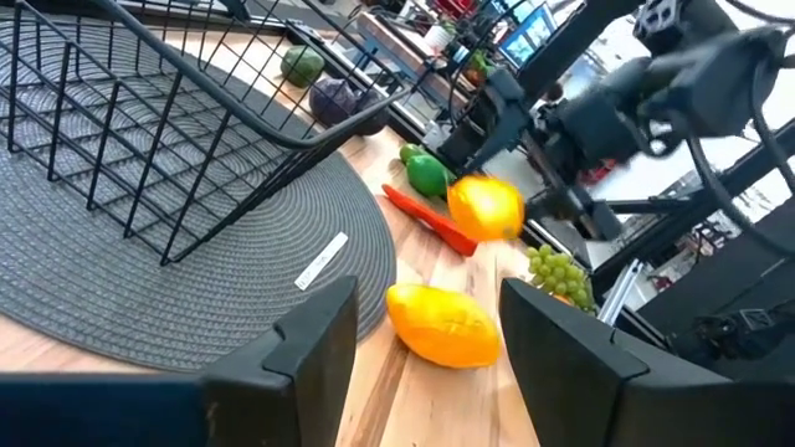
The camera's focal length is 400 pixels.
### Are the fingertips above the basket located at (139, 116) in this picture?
No.

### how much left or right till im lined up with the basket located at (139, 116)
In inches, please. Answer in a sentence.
To line the gripper up with the basket located at (139, 116), it needs to move 8.2in left.

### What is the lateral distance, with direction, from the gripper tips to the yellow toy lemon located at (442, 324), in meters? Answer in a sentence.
Seen from the wrist camera, the yellow toy lemon located at (442, 324) is offset from the fingertips by 0.022m right.

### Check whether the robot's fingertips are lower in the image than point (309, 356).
No.

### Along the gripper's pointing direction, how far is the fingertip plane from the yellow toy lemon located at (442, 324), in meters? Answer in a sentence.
For the fingertips to be even with the yellow toy lemon located at (442, 324), the arm must advance 0.164m.

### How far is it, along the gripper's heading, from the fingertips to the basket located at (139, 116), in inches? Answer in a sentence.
For the fingertips to be even with the basket located at (139, 116), the arm must advance 8.5in.

